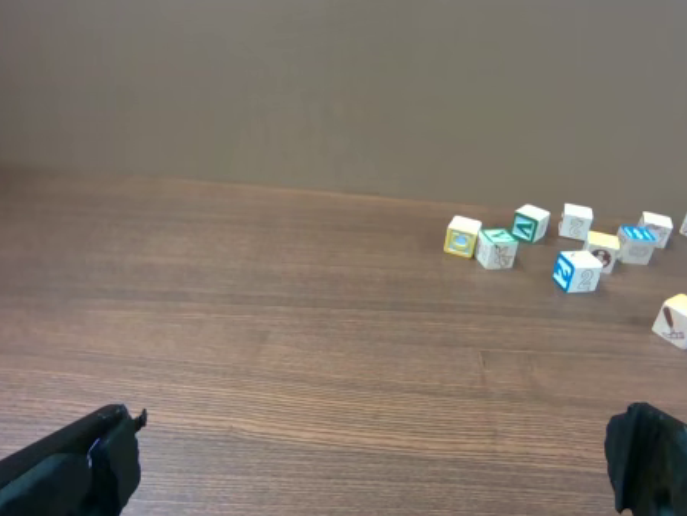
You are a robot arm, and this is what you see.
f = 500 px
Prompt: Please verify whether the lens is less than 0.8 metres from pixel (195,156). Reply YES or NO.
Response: YES

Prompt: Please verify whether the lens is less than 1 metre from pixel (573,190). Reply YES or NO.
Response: YES

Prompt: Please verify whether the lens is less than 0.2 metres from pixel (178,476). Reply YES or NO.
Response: NO

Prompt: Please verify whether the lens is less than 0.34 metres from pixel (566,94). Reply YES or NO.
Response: NO

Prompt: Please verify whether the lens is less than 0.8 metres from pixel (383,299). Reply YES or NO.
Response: YES

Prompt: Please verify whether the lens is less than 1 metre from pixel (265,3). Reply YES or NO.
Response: YES

